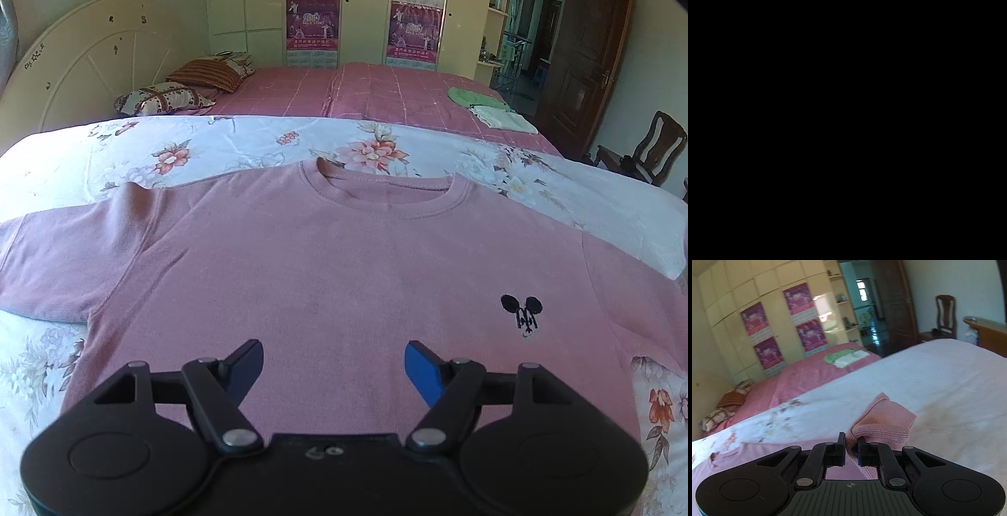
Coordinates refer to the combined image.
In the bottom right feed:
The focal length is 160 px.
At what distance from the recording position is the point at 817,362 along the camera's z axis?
1.587 metres

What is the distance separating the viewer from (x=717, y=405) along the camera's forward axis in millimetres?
1425

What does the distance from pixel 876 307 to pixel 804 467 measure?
16.099 ft

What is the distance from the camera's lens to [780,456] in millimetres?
76

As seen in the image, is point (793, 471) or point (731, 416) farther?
point (731, 416)

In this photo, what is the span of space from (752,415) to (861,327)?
3.168 m

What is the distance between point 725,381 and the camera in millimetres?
1860

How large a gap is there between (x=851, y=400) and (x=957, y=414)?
0.836ft

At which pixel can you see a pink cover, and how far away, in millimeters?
(809,376), 1312 millimeters

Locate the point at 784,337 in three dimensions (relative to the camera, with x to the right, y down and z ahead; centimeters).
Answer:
(-100.7, -79.6, 220.7)

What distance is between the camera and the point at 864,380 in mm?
464

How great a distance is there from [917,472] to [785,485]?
0.190 feet

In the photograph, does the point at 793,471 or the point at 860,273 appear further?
the point at 860,273

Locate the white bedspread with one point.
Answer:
(956, 383)

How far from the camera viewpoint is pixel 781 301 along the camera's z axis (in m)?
1.954

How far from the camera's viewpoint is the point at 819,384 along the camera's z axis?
43.86 inches

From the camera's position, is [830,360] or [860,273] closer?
[830,360]

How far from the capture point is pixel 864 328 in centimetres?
372.1

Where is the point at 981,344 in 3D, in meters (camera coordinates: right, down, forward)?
(1.293, -0.456, 1.098)
